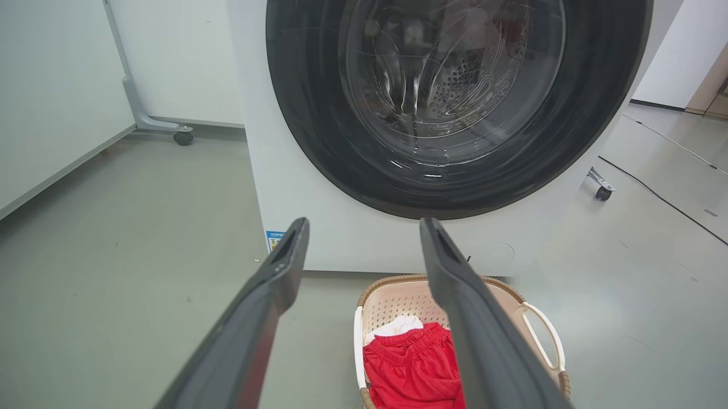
In terms of depth, which comes first from the camera: the spot at column 417, row 94 or the basket at column 397, row 301? Answer in a sentence. That would be the spot at column 417, row 94.
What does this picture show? It shows my gripper in front of a white front-loading washing machine, with a basket of red and white fabric items on the floor.
What distance separates the spot at column 632, row 26 from the basket at column 397, row 301 in inches? Tell me briefly. About 20.8 inches apart.
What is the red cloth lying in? A light-coloured basket
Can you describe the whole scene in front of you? A white front-loading washing machine with a dark-rimmed round door stands on a smooth grey floor. In front of it is a light-coloured basket with white handles, holding red and white fabric items. My two dark gripper fingers reach in from the bottom, and white panels and caster wheels are visible in the background.
